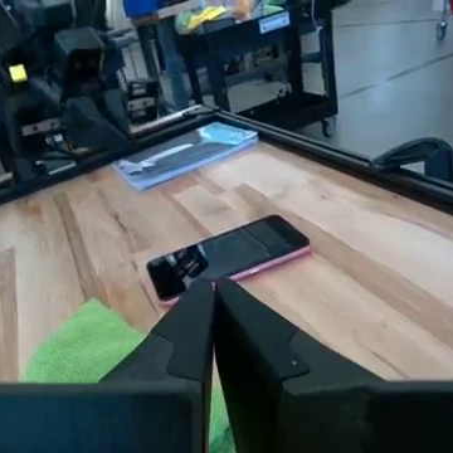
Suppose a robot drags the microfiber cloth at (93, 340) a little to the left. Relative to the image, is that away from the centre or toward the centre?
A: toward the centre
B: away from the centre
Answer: B
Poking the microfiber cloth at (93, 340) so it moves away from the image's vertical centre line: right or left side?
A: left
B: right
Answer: B
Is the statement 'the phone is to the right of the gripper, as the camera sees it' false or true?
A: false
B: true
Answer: B
